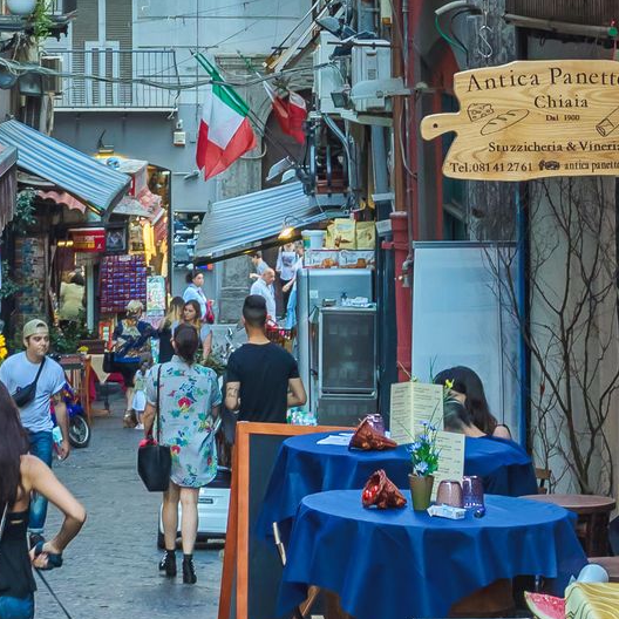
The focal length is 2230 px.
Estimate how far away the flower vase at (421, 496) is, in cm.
813.3
